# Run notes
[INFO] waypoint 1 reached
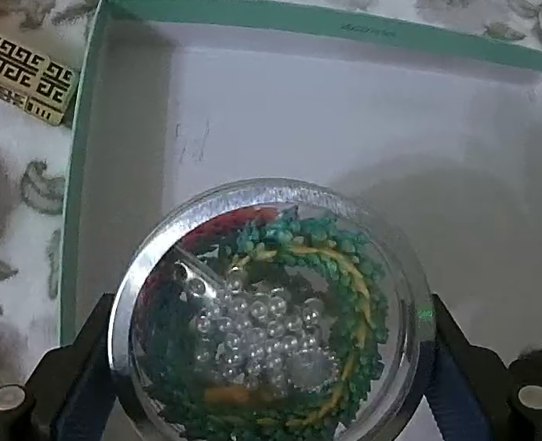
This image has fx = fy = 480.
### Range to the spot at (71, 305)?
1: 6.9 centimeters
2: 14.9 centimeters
2: 14.9 centimeters

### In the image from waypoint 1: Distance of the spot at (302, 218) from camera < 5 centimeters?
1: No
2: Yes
1: No

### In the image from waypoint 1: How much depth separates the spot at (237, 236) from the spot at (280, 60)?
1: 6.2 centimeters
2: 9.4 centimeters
2: 9.4 centimeters

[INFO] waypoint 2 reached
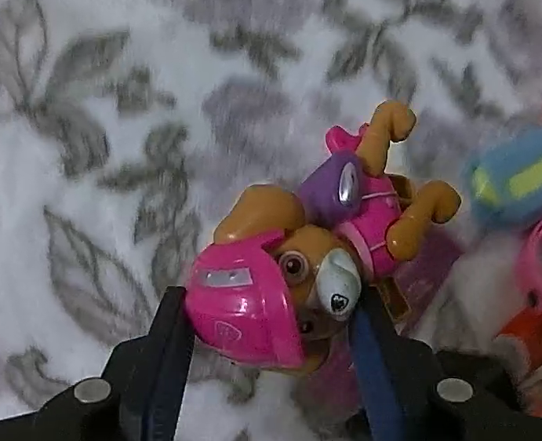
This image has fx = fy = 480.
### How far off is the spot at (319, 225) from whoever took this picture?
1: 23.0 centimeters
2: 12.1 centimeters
2: 12.1 centimeters

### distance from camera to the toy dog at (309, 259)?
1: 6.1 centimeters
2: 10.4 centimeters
2: 10.4 centimeters

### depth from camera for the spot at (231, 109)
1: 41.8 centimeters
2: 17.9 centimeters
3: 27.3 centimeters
2: 17.9 centimeters

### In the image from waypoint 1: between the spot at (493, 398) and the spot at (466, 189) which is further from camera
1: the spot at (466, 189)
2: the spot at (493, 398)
1: the spot at (466, 189)

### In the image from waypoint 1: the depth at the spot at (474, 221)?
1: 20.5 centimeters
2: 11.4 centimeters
1: 20.5 centimeters

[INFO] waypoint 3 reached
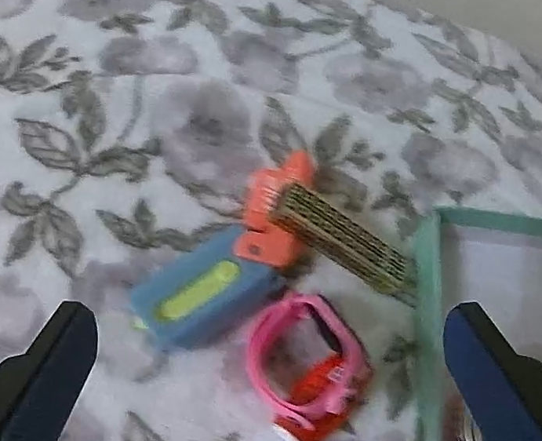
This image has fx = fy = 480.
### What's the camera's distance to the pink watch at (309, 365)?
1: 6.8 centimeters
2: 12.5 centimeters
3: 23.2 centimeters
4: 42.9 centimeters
3: 23.2 centimeters

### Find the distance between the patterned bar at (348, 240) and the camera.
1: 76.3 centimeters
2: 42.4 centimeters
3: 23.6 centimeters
3: 23.6 centimeters

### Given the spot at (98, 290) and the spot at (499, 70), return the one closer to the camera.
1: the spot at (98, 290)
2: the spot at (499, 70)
1: the spot at (98, 290)

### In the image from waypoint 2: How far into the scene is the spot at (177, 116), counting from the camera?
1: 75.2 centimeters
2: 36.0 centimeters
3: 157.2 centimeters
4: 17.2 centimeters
4: 17.2 centimeters

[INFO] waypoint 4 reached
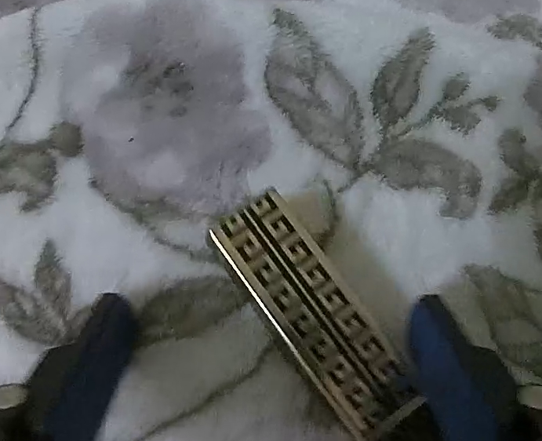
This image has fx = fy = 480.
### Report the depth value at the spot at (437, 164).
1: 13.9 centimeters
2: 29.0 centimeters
1: 13.9 centimeters

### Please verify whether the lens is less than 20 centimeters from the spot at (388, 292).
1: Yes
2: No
1: Yes

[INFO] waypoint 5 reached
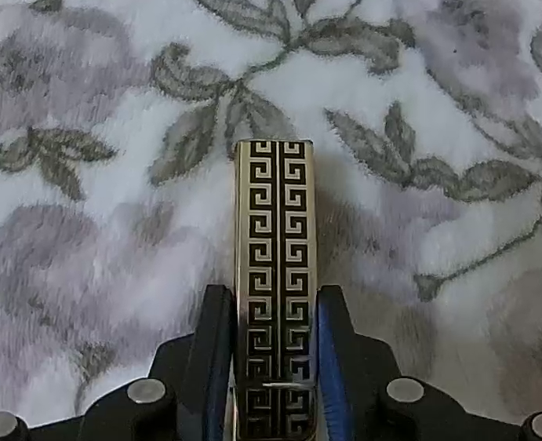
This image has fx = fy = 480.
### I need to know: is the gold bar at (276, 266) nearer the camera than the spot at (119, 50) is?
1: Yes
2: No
1: Yes

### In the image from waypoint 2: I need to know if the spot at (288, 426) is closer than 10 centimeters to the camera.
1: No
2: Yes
1: No

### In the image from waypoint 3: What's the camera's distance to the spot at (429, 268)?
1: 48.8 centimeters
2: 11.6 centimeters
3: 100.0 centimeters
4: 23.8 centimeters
4: 23.8 centimeters

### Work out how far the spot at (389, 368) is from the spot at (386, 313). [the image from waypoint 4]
1.6 centimeters

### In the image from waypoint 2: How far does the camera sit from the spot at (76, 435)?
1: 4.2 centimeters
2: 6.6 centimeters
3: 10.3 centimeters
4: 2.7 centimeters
2: 6.6 centimeters

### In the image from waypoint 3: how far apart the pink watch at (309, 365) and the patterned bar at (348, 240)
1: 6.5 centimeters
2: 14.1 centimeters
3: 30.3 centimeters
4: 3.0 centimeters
1: 6.5 centimeters

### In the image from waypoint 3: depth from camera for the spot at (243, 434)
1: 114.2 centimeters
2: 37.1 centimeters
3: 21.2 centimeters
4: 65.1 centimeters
3: 21.2 centimeters

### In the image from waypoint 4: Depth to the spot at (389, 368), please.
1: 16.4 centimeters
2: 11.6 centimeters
2: 11.6 centimeters

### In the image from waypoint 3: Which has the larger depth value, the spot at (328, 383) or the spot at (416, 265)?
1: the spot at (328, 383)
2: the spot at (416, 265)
2: the spot at (416, 265)

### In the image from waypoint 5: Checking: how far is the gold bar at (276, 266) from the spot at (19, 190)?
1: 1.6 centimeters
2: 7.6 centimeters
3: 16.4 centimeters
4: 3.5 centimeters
2: 7.6 centimeters

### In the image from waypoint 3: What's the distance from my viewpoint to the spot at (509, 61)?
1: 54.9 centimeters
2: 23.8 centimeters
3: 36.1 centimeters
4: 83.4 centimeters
3: 36.1 centimeters

